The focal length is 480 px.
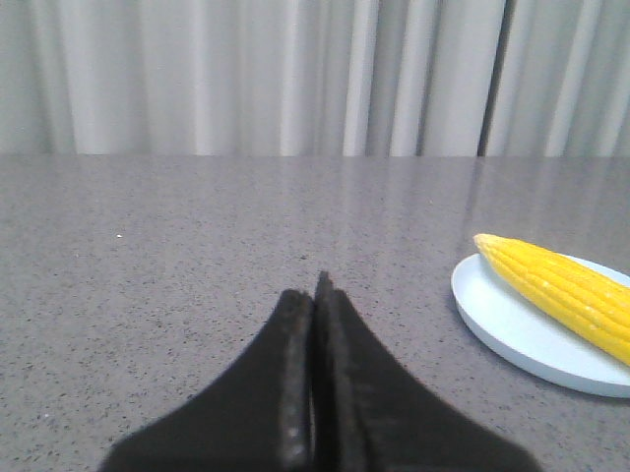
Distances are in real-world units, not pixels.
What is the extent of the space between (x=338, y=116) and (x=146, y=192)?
1.118 ft

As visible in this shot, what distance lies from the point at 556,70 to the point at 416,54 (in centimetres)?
25.9

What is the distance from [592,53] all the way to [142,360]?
0.84 m

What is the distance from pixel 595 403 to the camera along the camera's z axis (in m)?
0.32

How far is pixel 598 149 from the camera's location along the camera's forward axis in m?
0.90

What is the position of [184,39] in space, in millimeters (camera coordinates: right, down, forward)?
(-190, -253, 703)

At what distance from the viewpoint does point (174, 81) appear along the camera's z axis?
72.7 cm

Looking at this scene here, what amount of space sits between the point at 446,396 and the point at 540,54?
700mm

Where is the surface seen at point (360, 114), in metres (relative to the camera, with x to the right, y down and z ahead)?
(0.073, -0.163, 0.789)

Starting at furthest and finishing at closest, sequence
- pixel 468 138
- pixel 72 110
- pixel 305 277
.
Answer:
1. pixel 468 138
2. pixel 72 110
3. pixel 305 277

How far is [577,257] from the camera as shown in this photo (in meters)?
0.51

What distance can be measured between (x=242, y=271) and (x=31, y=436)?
210 millimetres

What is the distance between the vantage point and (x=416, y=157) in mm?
818

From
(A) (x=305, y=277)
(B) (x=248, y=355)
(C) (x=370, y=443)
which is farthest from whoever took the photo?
(A) (x=305, y=277)

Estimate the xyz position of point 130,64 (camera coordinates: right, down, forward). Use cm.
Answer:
(-26.9, -21.8, 70.6)

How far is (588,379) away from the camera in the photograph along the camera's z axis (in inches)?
12.23

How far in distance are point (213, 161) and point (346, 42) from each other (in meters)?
0.28

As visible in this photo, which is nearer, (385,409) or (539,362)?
(385,409)

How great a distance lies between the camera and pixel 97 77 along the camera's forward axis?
0.70 metres

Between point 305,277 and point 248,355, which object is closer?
point 248,355

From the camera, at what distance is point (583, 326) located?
36.3cm

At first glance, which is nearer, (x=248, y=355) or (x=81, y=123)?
(x=248, y=355)

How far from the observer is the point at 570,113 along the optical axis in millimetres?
848
